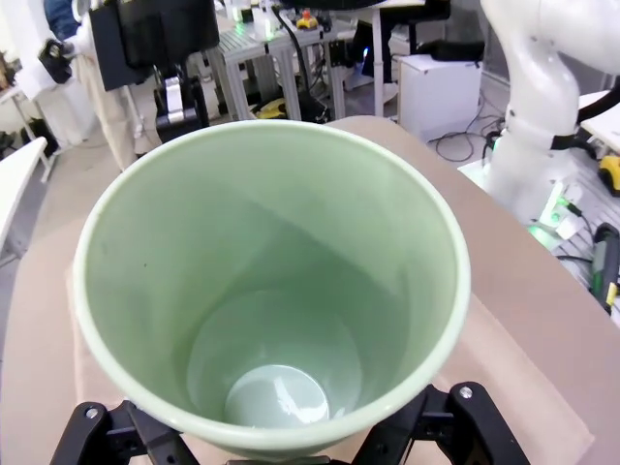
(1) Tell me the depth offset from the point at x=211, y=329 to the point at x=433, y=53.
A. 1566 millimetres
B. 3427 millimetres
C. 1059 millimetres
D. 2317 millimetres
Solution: A.
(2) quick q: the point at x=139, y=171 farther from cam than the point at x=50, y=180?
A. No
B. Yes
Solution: A.
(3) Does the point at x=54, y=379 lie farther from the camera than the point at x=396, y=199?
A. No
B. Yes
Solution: B.
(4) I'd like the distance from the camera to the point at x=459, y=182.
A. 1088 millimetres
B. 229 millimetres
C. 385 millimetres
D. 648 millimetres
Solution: C.
